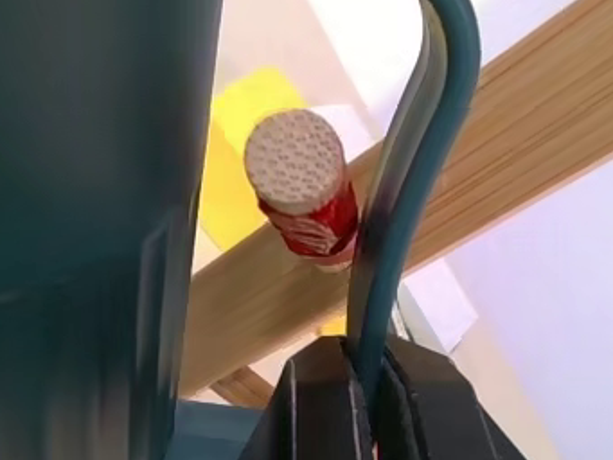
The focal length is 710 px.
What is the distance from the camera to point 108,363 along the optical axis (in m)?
0.08

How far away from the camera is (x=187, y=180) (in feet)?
0.28

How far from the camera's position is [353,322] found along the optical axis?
0.09 meters

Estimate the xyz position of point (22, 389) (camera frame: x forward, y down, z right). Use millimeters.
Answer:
(72, 17, -30)

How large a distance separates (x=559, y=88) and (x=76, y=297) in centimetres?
8.9

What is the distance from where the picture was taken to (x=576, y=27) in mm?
122

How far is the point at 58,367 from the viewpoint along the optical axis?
0.241 ft

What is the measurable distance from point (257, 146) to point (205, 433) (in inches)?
1.96

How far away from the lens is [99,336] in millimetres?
76

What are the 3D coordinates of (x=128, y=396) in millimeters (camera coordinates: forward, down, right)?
(85, 20, -22)

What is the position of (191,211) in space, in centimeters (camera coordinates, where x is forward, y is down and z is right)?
(8.7, -0.2, -1.4)

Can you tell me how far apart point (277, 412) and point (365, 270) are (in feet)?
0.07

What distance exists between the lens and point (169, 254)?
8.3 centimetres

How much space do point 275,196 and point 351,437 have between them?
3.1 centimetres

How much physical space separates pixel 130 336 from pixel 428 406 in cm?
3.4

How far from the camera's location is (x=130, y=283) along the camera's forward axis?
7.7cm

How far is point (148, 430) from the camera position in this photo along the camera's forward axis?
0.308 feet
